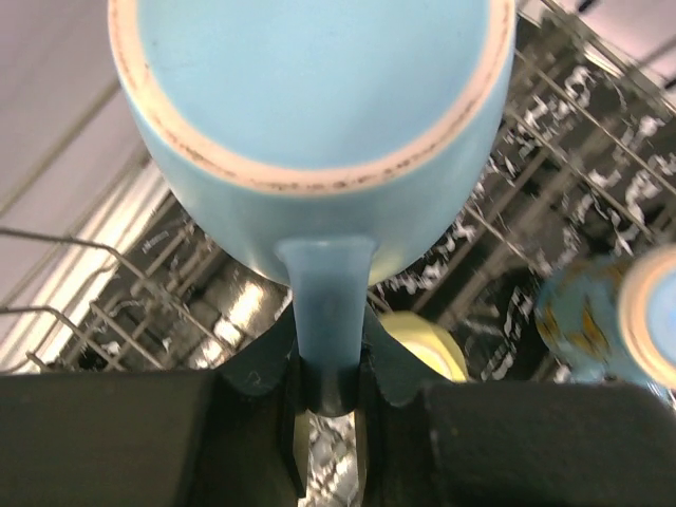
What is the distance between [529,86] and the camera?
0.39m

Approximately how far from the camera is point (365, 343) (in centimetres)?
10.3

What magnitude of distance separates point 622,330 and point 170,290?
339 millimetres

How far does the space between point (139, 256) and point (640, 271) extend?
14.81 inches

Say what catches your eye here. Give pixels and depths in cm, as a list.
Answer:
- light-blue mug [317, 106]: 7.0 cm

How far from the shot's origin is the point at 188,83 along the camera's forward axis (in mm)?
70

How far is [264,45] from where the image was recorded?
0.07 m

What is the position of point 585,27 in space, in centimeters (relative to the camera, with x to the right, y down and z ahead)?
(22.6, -21.0, 37.3)

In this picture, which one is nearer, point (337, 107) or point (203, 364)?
point (337, 107)

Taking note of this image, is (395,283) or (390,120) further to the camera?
(395,283)

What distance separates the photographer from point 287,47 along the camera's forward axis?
71mm

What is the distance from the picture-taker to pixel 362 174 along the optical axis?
2.61 inches

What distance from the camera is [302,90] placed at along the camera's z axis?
0.07 metres

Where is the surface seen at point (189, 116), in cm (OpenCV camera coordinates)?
(-2.5, -2.4, 6.9)

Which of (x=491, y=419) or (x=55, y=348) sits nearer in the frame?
(x=491, y=419)

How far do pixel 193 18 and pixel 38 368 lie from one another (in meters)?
0.38

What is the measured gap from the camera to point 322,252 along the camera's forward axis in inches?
2.96

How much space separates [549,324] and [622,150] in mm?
207
